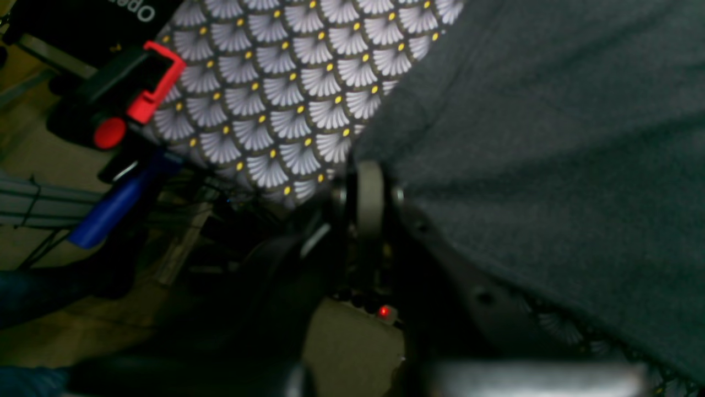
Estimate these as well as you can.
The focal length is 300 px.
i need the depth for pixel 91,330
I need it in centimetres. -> About 92.1 centimetres
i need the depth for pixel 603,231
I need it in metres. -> About 0.217 metres
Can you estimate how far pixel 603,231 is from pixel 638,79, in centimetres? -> About 12.2 centimetres
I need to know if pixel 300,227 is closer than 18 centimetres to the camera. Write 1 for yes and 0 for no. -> 1
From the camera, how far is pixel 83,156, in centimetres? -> About 107.1 centimetres
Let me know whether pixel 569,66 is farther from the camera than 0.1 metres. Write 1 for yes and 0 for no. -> 1
